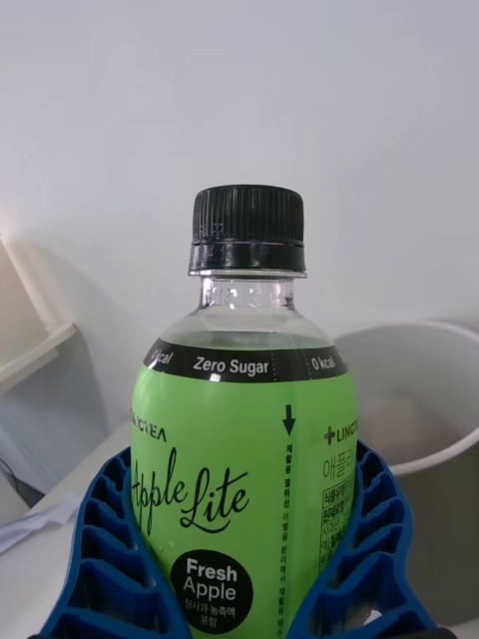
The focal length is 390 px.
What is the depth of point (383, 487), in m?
0.115
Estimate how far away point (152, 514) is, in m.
0.099
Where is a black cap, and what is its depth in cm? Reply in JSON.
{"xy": [239, 227], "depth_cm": 10.6}
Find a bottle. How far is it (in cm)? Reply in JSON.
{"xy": [243, 437], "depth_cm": 9.0}
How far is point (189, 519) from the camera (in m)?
0.093
